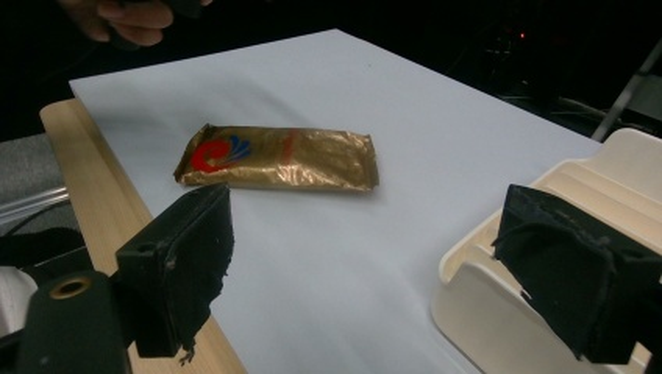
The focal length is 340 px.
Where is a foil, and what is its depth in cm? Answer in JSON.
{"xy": [252, 158], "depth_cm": 33.5}
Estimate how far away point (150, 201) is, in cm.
31.8
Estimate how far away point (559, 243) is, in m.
0.071
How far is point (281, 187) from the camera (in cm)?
33.8
